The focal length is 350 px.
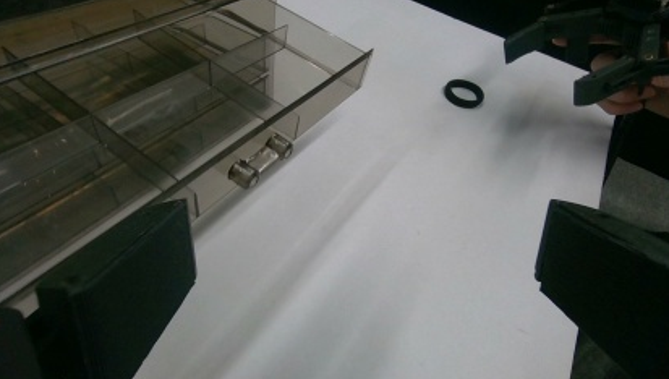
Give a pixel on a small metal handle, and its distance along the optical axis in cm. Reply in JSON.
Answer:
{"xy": [259, 164], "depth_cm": 16.6}

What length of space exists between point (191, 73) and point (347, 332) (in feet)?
0.600

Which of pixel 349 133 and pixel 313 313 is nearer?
pixel 313 313

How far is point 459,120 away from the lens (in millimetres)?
360

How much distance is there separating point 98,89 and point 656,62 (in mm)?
360

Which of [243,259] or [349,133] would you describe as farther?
[349,133]

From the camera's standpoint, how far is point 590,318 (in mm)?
74

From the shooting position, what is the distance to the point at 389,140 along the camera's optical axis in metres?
0.322

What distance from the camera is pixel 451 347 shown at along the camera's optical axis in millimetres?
208

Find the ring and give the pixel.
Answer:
(464,91)

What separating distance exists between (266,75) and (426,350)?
0.227m

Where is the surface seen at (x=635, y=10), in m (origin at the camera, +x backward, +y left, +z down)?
(-0.283, -0.244, -0.145)

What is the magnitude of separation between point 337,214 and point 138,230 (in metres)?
0.195

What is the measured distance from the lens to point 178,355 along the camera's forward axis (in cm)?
18.2

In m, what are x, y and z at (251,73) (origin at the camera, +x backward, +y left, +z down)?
(-0.264, 0.062, -0.087)

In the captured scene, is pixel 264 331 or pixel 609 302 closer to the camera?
pixel 609 302

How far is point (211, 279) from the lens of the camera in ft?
0.691

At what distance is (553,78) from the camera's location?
45.4 centimetres

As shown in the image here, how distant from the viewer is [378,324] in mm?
209
